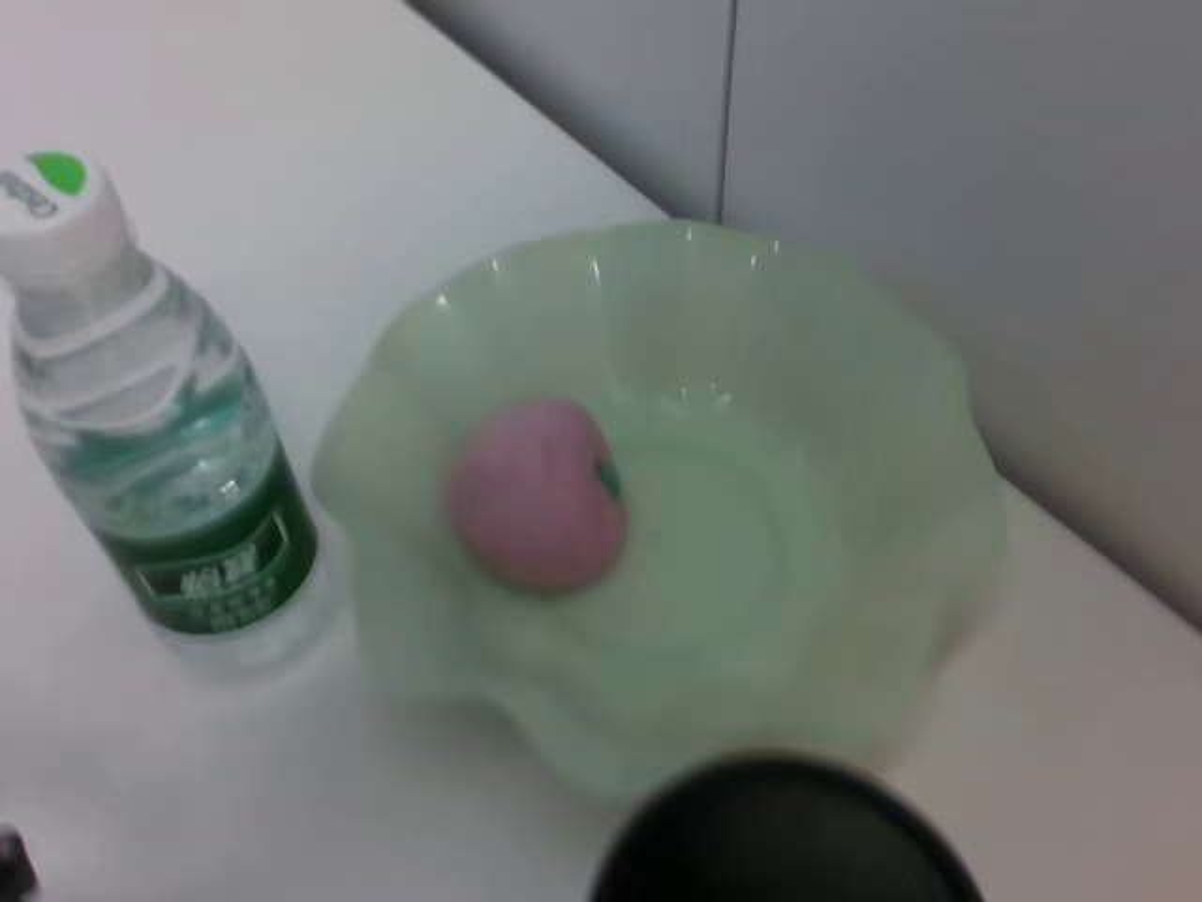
nearer item, the bottle at <160, 472> vs the fruit plate at <827, 566> - the bottle
width of the fruit plate at <827, 566> in scene - 22 cm
